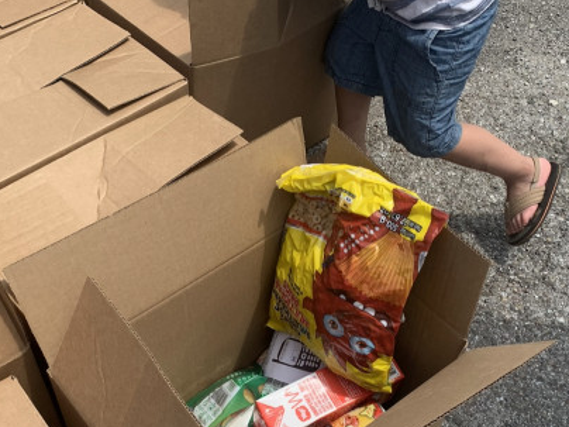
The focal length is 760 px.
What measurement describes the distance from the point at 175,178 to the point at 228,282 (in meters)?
0.20

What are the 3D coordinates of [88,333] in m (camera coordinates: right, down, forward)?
(-0.27, 0.16, 1.04)

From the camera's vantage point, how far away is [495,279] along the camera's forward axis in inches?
72.3

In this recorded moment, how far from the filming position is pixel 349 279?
126 cm

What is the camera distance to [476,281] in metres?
1.14

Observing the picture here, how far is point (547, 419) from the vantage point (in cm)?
160

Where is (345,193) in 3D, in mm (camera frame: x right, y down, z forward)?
(100, -32, 1227)

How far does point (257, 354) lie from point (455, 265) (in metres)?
0.52

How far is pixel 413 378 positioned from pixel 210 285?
16.6 inches

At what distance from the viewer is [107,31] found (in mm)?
1560

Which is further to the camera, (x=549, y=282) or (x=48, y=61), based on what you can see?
(x=549, y=282)

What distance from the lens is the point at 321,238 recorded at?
1290mm

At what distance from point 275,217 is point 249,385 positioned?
34 cm

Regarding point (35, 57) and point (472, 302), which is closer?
point (472, 302)

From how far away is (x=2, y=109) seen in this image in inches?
55.3

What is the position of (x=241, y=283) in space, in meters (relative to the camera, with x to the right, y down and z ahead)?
(-0.08, 0.13, 1.35)

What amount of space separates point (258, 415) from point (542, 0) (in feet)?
6.04

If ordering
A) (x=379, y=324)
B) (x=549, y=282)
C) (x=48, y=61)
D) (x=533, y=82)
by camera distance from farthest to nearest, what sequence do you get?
(x=533, y=82) > (x=549, y=282) > (x=48, y=61) > (x=379, y=324)

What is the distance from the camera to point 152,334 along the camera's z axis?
1.26 m

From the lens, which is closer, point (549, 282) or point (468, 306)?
point (468, 306)

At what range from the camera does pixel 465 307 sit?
3.88 feet

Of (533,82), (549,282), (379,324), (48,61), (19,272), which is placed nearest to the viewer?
(19,272)

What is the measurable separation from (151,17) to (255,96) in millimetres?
278
